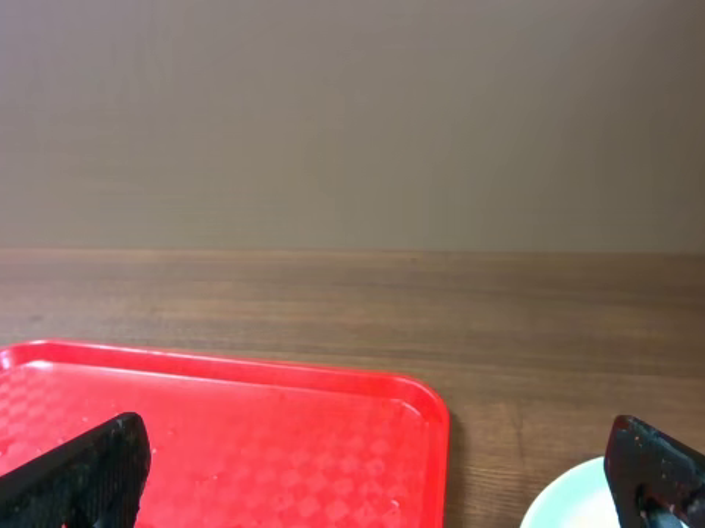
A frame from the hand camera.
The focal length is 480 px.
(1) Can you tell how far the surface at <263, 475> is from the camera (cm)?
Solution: 31.4 cm.
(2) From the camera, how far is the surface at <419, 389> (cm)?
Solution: 36.2 cm.
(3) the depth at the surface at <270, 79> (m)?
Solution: 0.565 m.
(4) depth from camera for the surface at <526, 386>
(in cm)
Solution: 37.9 cm.
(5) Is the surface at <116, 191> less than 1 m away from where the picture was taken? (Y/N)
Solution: Y.
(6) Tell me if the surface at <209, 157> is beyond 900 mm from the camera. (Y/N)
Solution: N.
